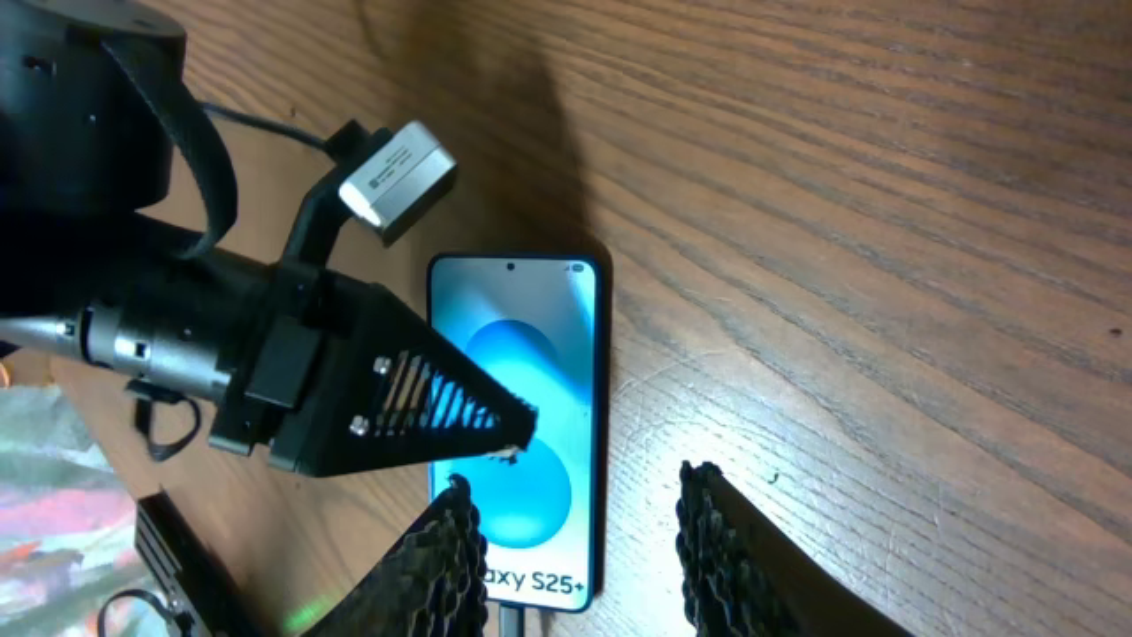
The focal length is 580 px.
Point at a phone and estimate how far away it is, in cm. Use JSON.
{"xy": [517, 310], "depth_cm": 25.1}
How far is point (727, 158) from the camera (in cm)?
20.2
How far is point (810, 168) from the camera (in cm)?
18.6
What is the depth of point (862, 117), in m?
0.176
